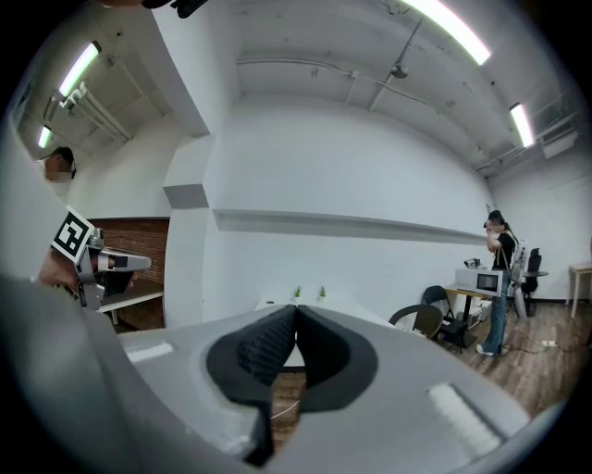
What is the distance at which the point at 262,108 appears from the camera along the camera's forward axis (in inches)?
49.47

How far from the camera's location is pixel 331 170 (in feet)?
3.90

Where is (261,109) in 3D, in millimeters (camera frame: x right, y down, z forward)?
(-405, -1456, 1253)

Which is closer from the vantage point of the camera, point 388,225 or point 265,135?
point 265,135

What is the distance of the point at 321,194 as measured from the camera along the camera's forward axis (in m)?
1.14

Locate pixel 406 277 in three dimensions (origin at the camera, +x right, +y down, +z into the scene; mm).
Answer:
(1211, 452, 1274)

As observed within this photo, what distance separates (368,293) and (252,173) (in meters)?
1.54

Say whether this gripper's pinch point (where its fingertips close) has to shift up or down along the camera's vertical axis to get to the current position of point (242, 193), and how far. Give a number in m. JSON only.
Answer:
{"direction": "up", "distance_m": 0.403}

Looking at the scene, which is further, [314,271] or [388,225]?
[388,225]

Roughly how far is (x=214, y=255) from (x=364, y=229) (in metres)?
1.43

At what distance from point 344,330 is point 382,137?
207.4 cm

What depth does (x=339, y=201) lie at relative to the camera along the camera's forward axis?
1147 millimetres

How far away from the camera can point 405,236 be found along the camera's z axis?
1340mm

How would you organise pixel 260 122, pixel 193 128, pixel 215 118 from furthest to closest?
pixel 260 122, pixel 215 118, pixel 193 128

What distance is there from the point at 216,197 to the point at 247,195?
270 millimetres

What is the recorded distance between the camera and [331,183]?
116.7cm

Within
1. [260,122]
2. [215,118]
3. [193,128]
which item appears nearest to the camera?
[193,128]

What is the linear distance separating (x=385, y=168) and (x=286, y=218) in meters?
1.19

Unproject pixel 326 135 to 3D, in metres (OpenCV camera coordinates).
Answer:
(0.308, -1.051, 1.257)

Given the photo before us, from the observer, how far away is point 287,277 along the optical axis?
1179 millimetres

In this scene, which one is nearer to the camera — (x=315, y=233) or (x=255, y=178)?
(x=255, y=178)

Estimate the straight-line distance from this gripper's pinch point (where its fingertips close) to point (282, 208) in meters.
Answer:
1.03

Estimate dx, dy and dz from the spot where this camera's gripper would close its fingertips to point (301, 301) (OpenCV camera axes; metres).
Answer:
(0.045, 0.504, 1.023)

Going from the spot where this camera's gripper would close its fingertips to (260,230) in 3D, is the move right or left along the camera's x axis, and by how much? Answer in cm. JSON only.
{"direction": "left", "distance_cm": 31.5}

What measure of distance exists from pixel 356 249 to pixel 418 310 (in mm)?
950

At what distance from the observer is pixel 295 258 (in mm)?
1208

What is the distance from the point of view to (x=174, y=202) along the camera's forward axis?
0.98m
